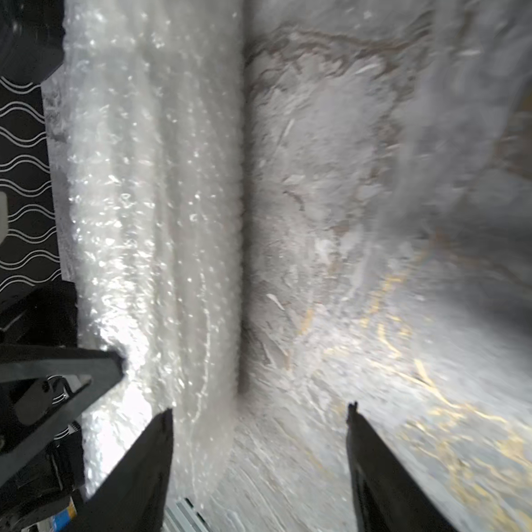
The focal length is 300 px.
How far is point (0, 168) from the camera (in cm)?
53.9
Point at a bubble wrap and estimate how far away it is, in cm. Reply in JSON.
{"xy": [154, 65], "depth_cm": 13.9}
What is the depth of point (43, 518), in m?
0.341
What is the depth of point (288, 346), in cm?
18.7
